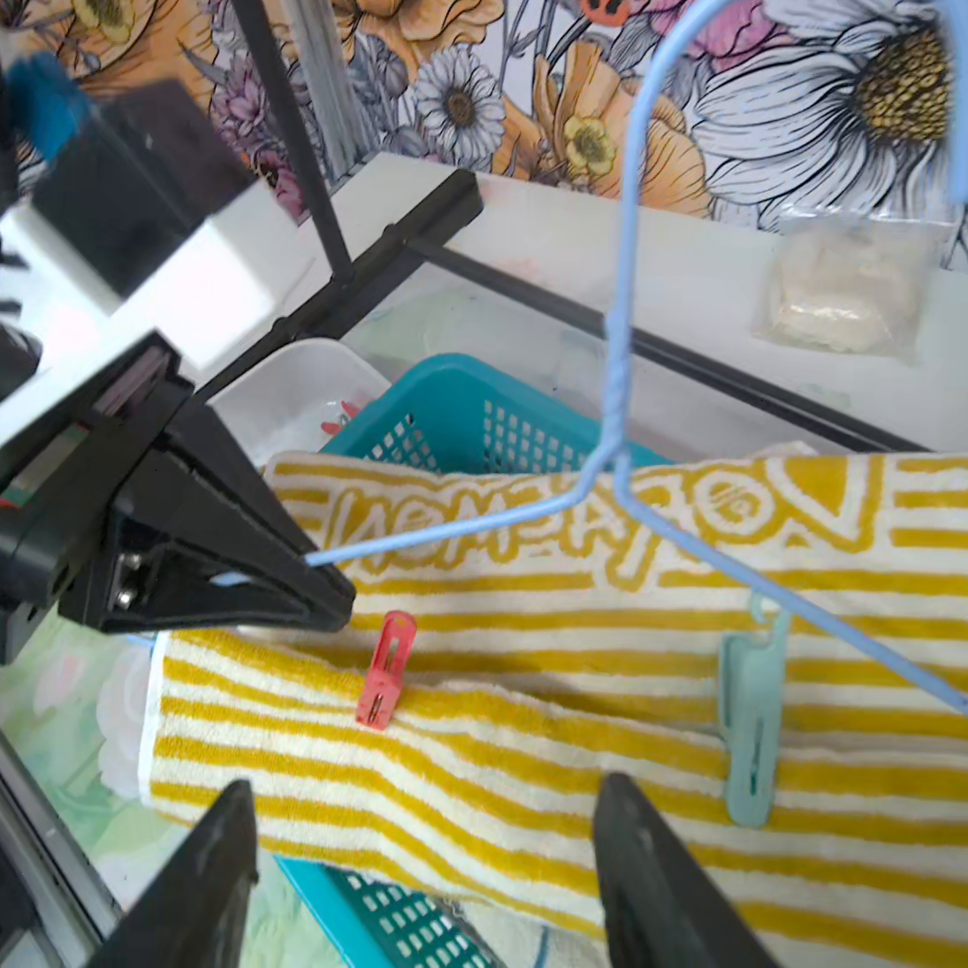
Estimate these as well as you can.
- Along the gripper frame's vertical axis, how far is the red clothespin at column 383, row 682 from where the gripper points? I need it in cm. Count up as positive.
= -8.9
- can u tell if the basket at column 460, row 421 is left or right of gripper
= right
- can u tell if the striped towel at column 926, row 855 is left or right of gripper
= right
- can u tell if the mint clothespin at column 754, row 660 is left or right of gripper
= right
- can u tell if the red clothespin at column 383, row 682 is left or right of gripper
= left
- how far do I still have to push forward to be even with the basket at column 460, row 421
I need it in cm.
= 32.5
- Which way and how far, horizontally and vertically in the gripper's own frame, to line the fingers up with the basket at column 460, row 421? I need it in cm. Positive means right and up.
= (2.2, -7.6)
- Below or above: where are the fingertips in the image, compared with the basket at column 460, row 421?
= below
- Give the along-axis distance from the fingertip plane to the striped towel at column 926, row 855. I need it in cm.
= 5.6
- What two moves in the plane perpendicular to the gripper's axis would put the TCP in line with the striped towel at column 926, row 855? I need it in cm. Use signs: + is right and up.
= (16.0, -10.2)
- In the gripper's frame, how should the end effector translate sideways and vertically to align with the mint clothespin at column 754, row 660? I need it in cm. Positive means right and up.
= (11.1, -5.9)
